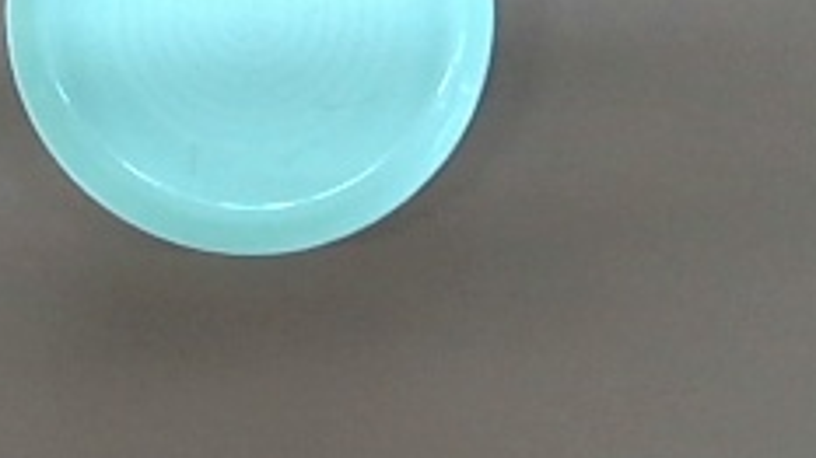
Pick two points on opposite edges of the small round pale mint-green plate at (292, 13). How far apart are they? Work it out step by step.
Physical span ≈ 18.5 cm
Edge pixels: (8, 13), (492, 13)
Span in pixels = 492 − 8 = 484 px
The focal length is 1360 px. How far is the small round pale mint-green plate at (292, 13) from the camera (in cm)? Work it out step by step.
Distance = focal length × physical span / span in pixels = 1360 × 18.5 / 484 = 52.0 cm
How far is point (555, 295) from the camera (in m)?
0.545
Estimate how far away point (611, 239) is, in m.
0.540
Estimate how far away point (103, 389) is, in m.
0.559
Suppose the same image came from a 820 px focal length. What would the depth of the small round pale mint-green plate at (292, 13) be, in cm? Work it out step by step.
Distance = focal length × physical span / span in pixels = 820 × 18.5 / 484 = 31.3 cm
